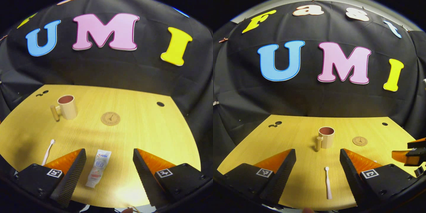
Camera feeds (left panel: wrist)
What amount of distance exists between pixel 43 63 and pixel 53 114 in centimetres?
51.0

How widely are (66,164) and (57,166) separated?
13mm

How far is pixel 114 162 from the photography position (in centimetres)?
25.1

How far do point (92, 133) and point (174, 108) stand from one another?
51.7cm

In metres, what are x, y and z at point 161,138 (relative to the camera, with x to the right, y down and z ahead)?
(0.225, 0.149, 0.322)

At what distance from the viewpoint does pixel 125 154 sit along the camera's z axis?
0.914 feet

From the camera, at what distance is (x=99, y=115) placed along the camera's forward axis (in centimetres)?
43.9

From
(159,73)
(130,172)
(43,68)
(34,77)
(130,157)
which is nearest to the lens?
(130,172)

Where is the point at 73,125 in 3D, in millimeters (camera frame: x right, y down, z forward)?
(-143, 92, 381)

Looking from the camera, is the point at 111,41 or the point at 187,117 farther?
the point at 187,117

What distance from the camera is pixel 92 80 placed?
25.44 inches

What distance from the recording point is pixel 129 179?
19.8cm

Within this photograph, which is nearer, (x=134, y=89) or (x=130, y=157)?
(x=130, y=157)

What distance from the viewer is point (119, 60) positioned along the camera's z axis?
1.632 feet

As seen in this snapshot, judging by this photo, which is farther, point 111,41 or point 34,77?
point 34,77

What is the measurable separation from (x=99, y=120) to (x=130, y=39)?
0.505 m

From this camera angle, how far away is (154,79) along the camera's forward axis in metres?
0.552

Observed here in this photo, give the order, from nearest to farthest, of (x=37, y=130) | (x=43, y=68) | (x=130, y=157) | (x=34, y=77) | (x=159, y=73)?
(x=130, y=157) < (x=37, y=130) < (x=159, y=73) < (x=43, y=68) < (x=34, y=77)

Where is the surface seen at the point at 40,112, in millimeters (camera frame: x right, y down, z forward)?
(-378, 34, 443)

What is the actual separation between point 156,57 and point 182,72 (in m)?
0.221

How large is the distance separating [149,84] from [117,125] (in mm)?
410

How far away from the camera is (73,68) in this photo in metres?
0.575

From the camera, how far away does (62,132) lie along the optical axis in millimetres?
347
